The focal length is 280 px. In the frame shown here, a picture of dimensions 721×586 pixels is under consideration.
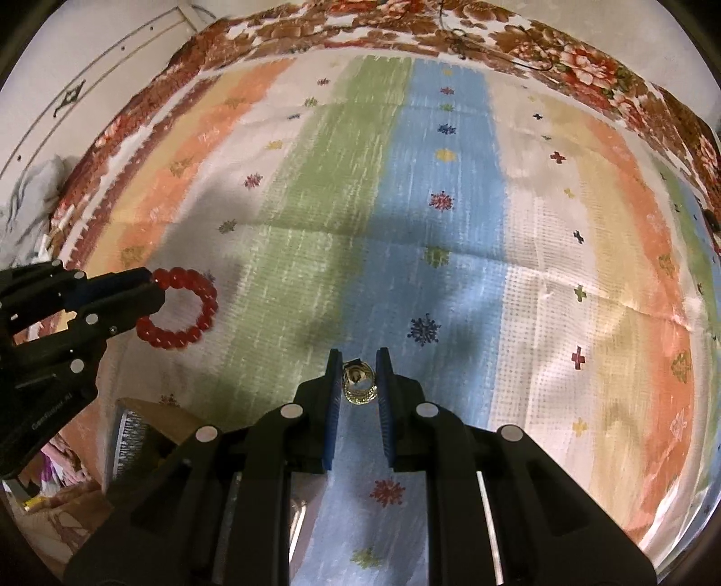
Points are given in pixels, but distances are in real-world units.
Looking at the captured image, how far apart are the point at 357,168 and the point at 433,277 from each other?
133mm

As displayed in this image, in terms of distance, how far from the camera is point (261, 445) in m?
0.06

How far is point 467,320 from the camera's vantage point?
19.1 centimetres

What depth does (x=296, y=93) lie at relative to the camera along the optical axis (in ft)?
1.07

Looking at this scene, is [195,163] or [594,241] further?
[195,163]

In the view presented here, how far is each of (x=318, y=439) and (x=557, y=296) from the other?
216 mm

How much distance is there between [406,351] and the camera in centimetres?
18.8

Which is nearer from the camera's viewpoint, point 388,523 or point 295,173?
point 388,523

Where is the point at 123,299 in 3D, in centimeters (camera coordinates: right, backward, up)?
(-11.7, -10.0, -0.4)

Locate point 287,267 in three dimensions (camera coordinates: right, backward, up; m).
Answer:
(-0.059, -0.218, 0.019)

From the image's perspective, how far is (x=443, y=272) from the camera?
0.21m

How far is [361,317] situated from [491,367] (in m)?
0.10

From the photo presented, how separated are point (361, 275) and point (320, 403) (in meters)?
0.14

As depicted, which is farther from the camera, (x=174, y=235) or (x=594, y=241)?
(x=174, y=235)

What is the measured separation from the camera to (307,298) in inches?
8.23

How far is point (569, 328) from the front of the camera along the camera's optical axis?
0.18 metres

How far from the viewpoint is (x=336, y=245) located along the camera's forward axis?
8.72 inches
